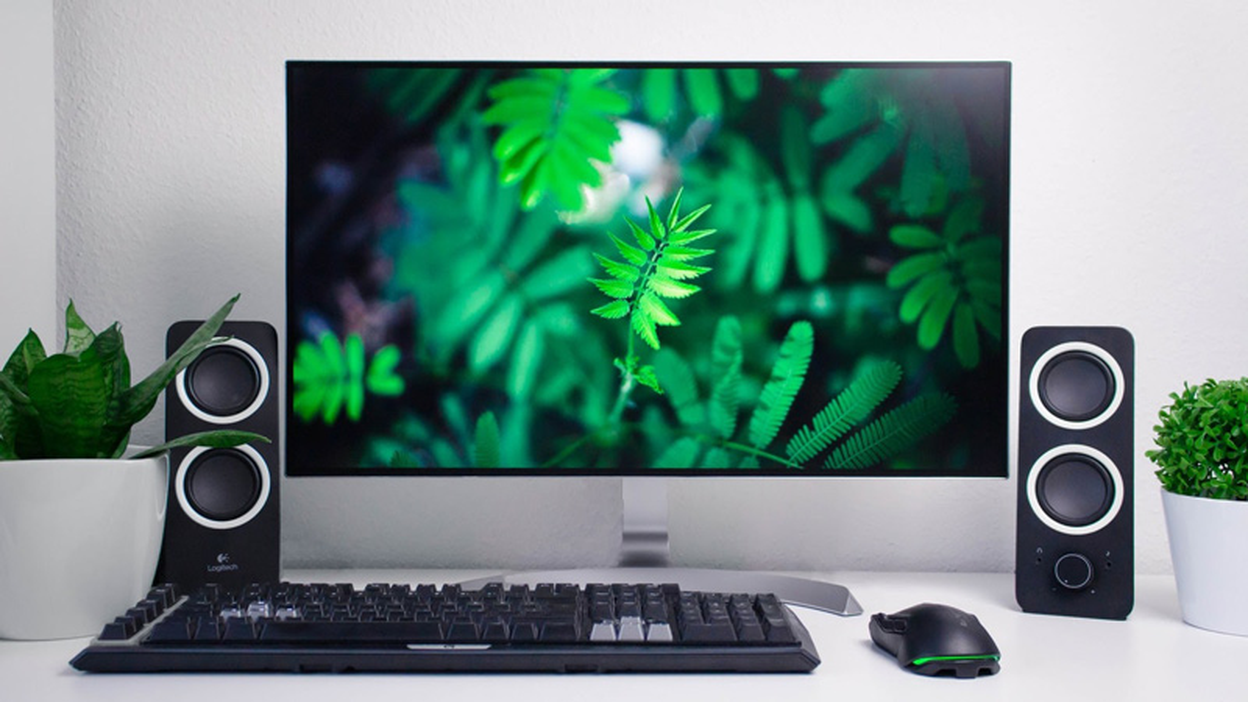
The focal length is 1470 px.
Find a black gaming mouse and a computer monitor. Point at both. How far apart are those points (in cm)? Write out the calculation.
Black gaming mouse: pixel (936, 641), depth ≈ 94.6 cm
Computer monitor: pixel (648, 273), depth ≈ 118.0 cm
Difference across the image ≈ 30.7 cm
Depth difference = 118.0 - 94.6 = 23.4 cm
Straight-line distance = √(difference across the image² + depth difference²) = √(30.7² + 23.4²) = 38.6 cm
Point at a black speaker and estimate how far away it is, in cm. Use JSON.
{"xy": [1077, 471], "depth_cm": 114.4}
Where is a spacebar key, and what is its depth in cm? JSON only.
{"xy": [351, 632], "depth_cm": 94.6}
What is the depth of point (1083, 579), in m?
1.119
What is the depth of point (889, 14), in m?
1.331
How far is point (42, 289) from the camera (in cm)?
131.9
